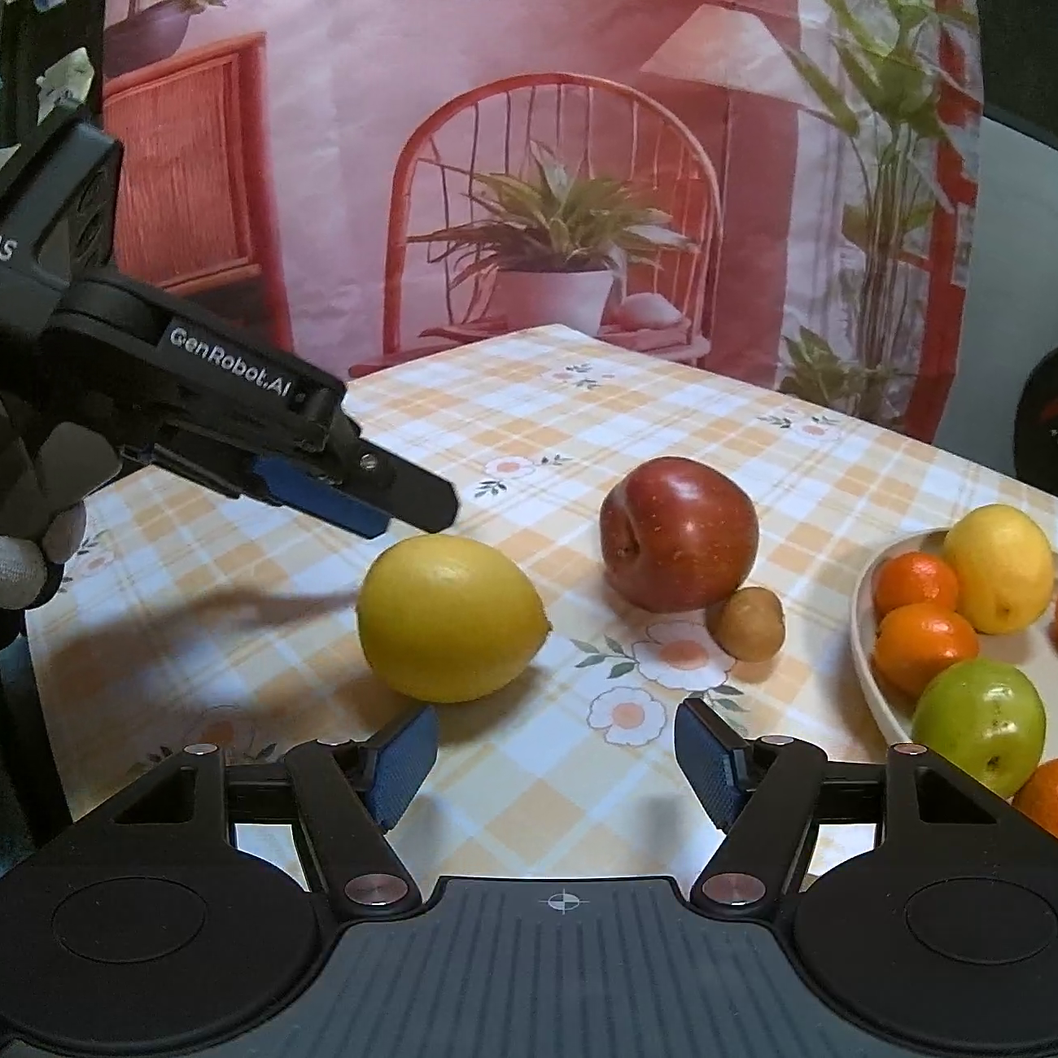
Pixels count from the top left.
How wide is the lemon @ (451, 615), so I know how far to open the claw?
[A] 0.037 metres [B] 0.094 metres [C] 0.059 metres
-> C
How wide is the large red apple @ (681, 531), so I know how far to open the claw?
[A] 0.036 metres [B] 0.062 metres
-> B
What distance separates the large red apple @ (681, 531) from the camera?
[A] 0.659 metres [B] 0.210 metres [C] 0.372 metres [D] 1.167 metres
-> B
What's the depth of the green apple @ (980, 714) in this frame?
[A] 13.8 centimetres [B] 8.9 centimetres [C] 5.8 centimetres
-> A
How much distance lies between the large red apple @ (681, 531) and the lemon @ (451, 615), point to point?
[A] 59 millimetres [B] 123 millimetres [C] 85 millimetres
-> C
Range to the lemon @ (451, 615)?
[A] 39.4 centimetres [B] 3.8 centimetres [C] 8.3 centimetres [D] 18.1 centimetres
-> D
